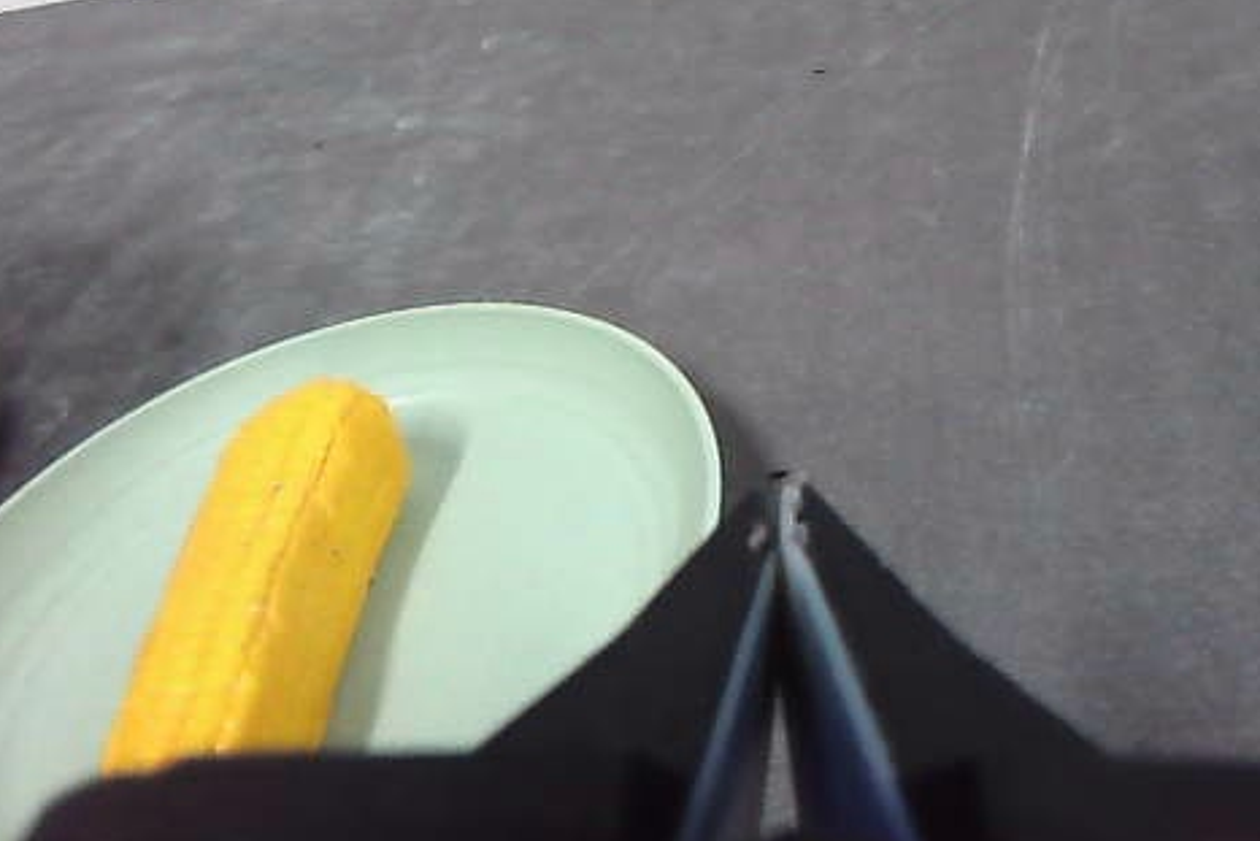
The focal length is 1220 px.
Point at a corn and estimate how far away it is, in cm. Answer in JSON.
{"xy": [252, 631], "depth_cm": 24.7}
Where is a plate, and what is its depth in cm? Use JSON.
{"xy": [563, 450], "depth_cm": 32.5}
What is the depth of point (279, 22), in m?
0.691
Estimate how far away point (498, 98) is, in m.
0.545
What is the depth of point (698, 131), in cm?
48.3
